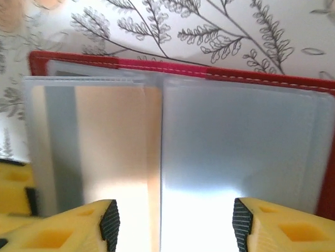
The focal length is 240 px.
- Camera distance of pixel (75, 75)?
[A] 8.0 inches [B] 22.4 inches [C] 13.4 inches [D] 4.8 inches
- D
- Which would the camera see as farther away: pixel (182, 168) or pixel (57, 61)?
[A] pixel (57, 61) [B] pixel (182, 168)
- A
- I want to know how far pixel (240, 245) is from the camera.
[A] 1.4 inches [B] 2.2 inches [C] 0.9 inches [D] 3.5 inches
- D
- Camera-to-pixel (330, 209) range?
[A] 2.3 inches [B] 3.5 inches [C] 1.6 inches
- B
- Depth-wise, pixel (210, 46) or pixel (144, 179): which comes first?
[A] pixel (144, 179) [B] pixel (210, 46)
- B
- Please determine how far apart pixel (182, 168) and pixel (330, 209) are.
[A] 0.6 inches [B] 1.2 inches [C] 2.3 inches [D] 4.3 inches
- C
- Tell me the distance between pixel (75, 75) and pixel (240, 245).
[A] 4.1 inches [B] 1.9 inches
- A
